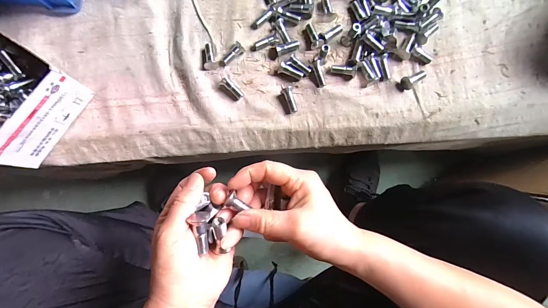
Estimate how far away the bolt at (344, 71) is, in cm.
39.6
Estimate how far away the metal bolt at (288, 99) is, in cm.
39.2
